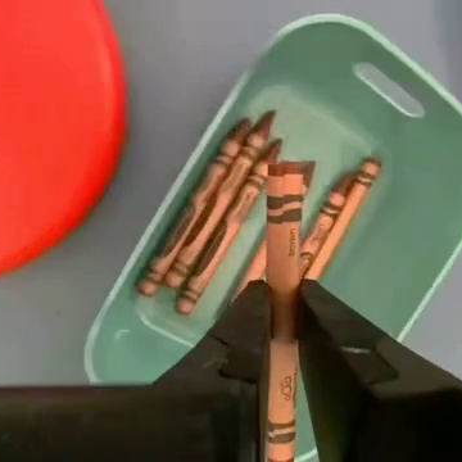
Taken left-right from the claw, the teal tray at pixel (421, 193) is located 66 mm right.
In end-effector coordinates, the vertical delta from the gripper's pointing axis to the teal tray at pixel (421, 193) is 7 mm up.
